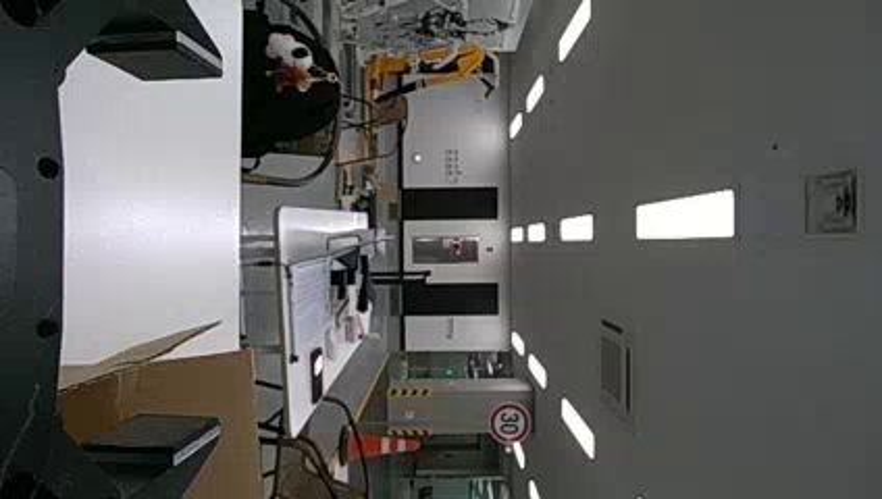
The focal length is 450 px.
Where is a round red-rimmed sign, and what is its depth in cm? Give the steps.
Position in the image: (510, 425)
Endpoints: (510, 402), (510, 443)
Span in pixels = 443 - 402 = 41 px
True span ≈ 44.9 cm
Distance = focal length × true span / span in pixels = 450 × 44.9 / 41 = 492.8 cm
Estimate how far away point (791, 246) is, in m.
2.10
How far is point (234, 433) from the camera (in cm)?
28.3
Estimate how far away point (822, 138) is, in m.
1.92
